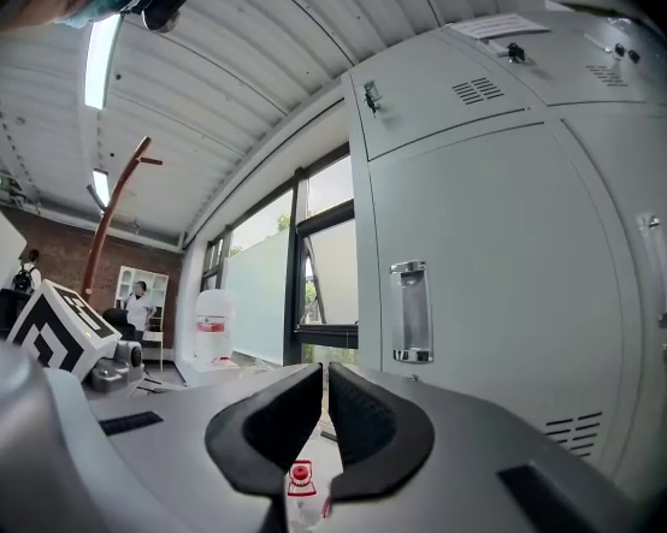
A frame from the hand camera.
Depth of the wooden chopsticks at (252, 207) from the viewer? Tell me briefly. I don't see the wooden chopsticks anywhere in the frame.
